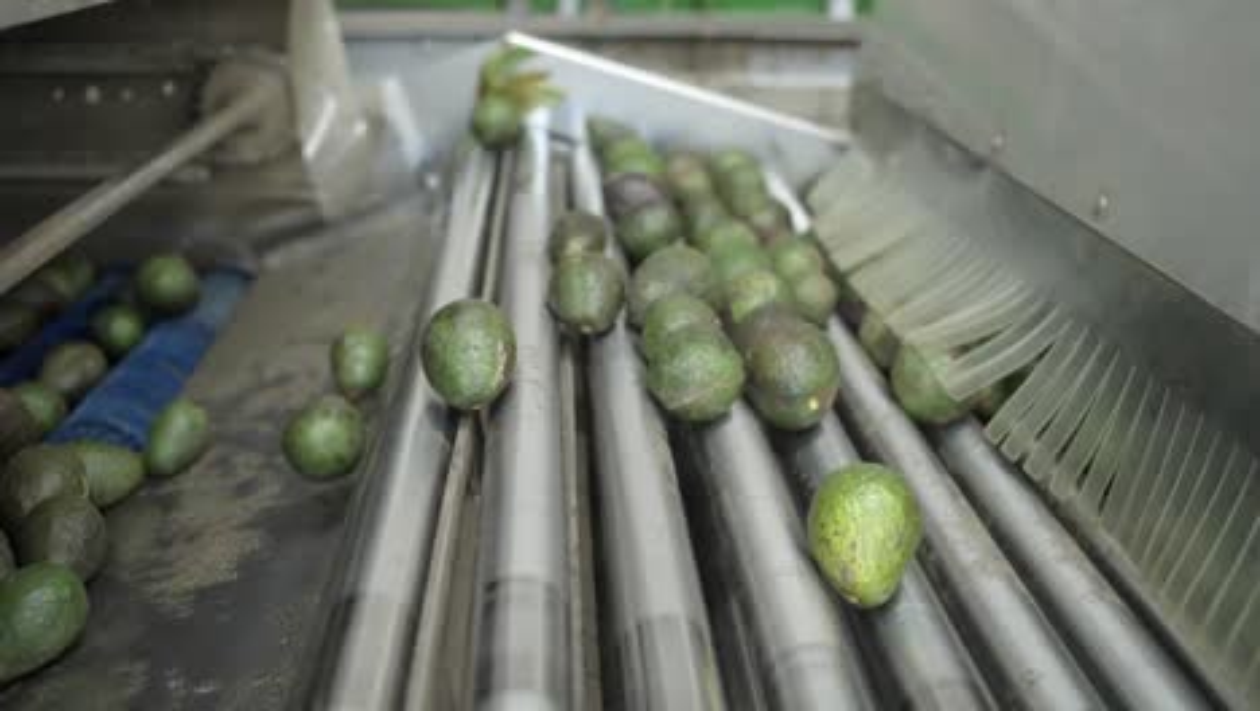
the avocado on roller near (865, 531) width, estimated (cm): 7.1
